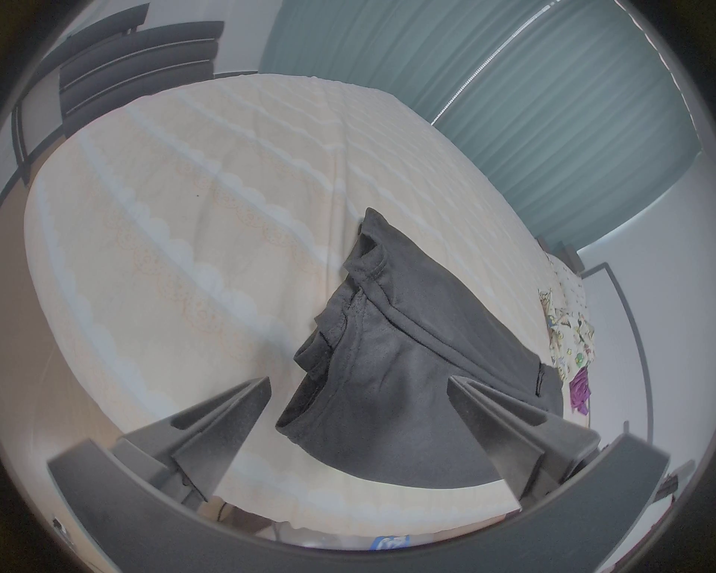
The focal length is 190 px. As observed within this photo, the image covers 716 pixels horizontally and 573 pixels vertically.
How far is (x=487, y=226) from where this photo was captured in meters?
0.425

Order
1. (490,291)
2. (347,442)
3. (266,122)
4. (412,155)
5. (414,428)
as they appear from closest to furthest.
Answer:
1. (347,442)
2. (414,428)
3. (266,122)
4. (490,291)
5. (412,155)

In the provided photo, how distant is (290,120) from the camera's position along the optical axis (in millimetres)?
229

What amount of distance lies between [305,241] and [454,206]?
13.29 inches

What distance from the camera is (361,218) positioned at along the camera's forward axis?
0.198 metres

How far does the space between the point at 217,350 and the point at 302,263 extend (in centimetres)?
8.3

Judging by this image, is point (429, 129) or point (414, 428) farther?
point (429, 129)

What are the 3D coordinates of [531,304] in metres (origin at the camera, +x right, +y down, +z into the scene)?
(0.455, 0.048, 0.397)

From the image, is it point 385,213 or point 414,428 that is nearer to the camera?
point 414,428

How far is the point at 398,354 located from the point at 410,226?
6.46 inches

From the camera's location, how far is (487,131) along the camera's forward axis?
961 millimetres

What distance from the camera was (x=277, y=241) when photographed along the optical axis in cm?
14.1

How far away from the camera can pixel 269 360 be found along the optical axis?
0.106m

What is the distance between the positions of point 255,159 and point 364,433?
10.11 inches

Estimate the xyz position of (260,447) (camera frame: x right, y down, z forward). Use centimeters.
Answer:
(-5.4, 9.0, 8.2)

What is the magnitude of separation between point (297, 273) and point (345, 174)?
144mm

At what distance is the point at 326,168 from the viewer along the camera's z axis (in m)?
0.208

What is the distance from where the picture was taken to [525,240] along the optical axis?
2.389 feet

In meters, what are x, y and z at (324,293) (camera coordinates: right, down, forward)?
(-0.024, 0.005, 0.143)

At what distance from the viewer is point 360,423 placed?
0.106m

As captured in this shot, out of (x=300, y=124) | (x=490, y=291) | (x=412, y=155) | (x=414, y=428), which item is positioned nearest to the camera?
(x=414, y=428)

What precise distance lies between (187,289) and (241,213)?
73 millimetres
